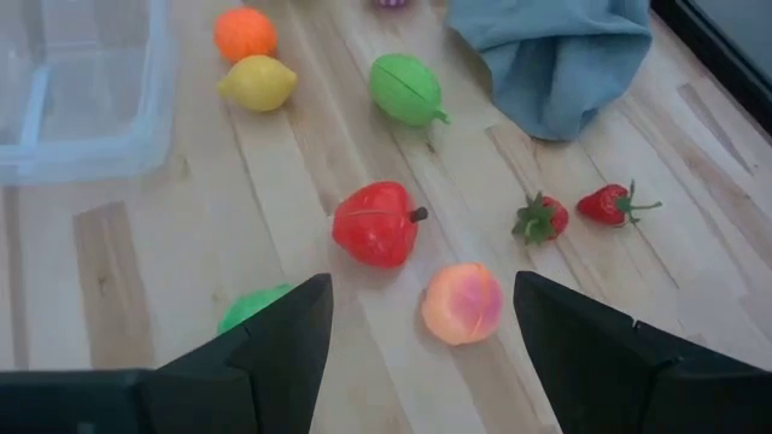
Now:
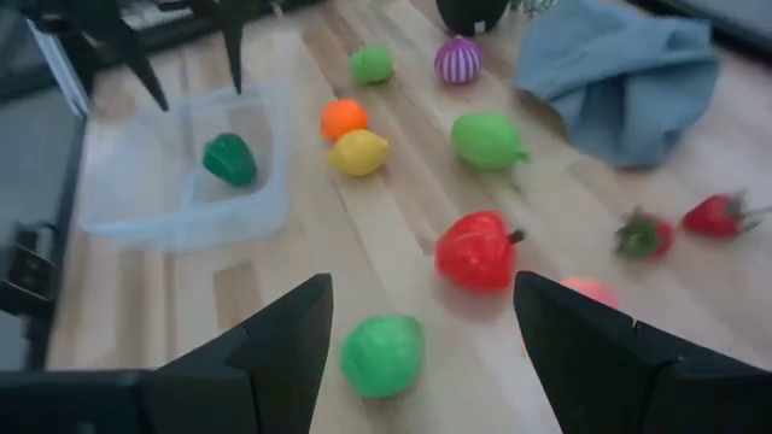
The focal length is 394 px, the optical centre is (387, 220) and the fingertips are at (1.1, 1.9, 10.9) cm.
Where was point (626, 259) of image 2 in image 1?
[523, 240]
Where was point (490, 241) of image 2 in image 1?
[391, 218]
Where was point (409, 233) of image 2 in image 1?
[311, 186]
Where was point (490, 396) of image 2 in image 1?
[372, 366]
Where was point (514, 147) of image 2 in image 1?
[434, 105]
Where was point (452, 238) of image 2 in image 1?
[352, 210]
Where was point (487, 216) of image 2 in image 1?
[392, 188]
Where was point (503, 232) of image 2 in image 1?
[406, 208]
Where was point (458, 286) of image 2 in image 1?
[354, 257]
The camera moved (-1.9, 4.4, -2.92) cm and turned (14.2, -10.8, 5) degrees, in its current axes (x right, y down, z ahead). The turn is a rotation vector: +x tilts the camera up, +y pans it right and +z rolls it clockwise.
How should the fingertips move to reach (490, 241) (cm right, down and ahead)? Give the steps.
In image 1: (391, 218)
Lens distortion: small
Corrected for the turn = (391, 218) rotated by (-14.2, 10.8, -5) degrees = (472, 315)
Disparity in y = 315 − 241 = 74 px
Pixels from centre = 315 − 220 = 95 px
Depth = (focal length × move down − pixels from centre × move ahead) / disparity = (394 × 4.4 − 95 × (-2.92)) / 74 = (1733.6 − (-277.4)) / 74 = 2011 / 74 = 27.2 cm
Right of the camera = (x − centre x) × depth / focal length = (490 − 387) × 27.2 / 394 = 7.1 cm
Down from the camera = (y − centre y) × depth / focal length = (241 − 220) × 27.2 / 394 = 1.4 cm
From the fingertips = (right, down, depth) − fingertips = (7.1, 1.4, 27.2) − (1.1, 1.9, 10.9) = (6.0, -0.5, 16.3) cm
Between the fingers? no
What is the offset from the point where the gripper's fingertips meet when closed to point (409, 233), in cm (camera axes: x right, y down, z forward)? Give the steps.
In image 1: (311, 186)
Lens distortion: small
Corrected for the turn = (311, 186) rotated by (-14.2, 10.8, -5) degrees = (388, 288)
Disparity in y = 288 − 233 = 55 px
Pixels from centre = 288 − 220 = 68 px
Depth = (focal length × move down − pixels from centre × move ahead) / disparity = (394 × 4.4 − 68 × (-2.92)) / 55 = (1733.6 − (-198.56)) / 55 = 1932.16 / 55 = 35.1 cm
Right of the camera = (x − centre x) × depth / focal length = (409 − 387) × 35.1 / 394 = 2.0 cm
Down from the camera = (y − centre y) × depth / focal length = (233 − 220) × 35.1 / 394 = 1.2 cm
From the fingertips = (right, down, depth) − fingertips = (2.0, 1.2, 35.1) − (1.1, 1.9, 10.9) = (0.9, -0.7, 24.2) cm
Between the fingers? no
